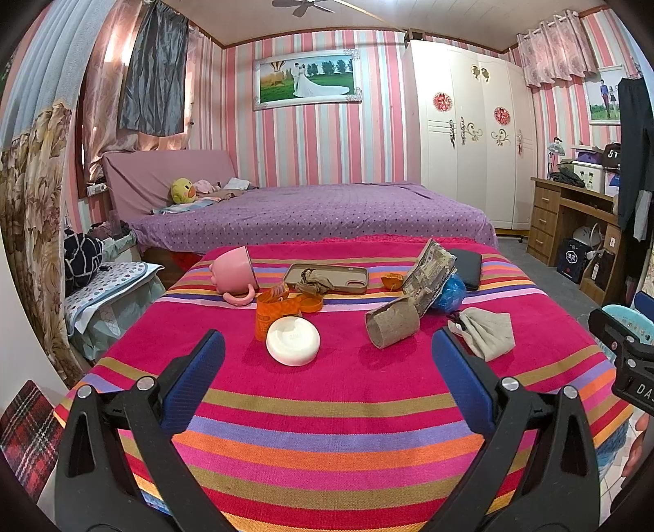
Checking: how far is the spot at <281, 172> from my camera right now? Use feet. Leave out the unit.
9.9
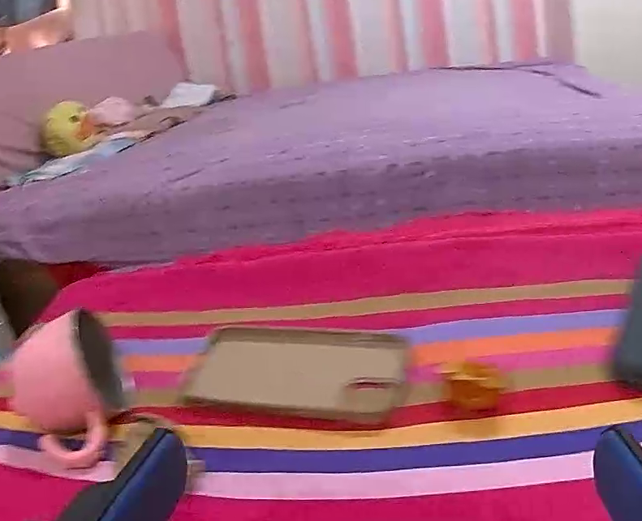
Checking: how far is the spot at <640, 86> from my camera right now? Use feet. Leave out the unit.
6.3
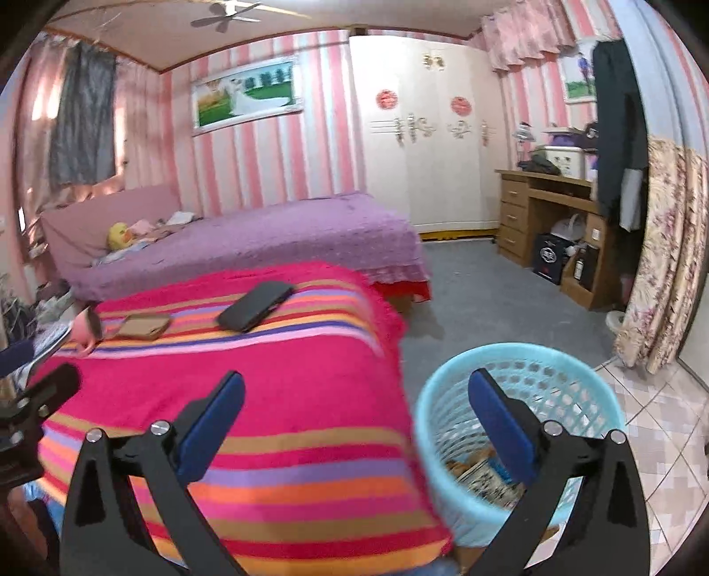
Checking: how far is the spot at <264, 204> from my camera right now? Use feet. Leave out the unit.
9.5
